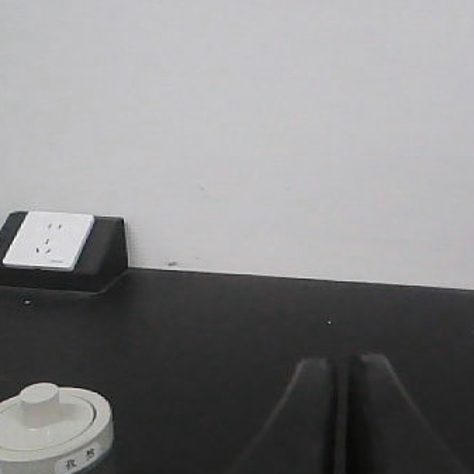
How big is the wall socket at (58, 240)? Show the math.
Physical size ≈ 8.8 cm
Edges: (14, 238), (84, 242)
Apparent size = sqrt((84 - 14)^2 + (242 - 238)^2) = 70 px
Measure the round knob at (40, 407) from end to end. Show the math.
Physical size ≈ 2.6 cm
Edges: (38, 383), (42, 426)
Apparent size = sqrt((42 - 38)^2 + (426 - 383)^2) = 43 px
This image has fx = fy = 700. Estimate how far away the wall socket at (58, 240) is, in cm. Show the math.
Depth = focal length * physical size / apparent size = 700 * 8.8 / 70 = 88.0 cm
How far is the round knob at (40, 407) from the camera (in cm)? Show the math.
Depth = focal length * physical size / apparent size = 700 * 2.6 / 43 = 42.3 cm
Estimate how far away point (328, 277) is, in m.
0.891
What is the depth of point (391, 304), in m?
0.815
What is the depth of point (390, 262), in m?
0.880
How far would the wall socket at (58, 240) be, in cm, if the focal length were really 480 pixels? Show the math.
Depth = focal length * physical size / apparent size = 480 * 8.8 / 70 = 60.3 cm
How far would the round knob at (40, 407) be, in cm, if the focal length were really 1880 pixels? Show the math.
Depth = focal length * physical size / apparent size = 1880 * 2.6 / 43 = 113.7 cm
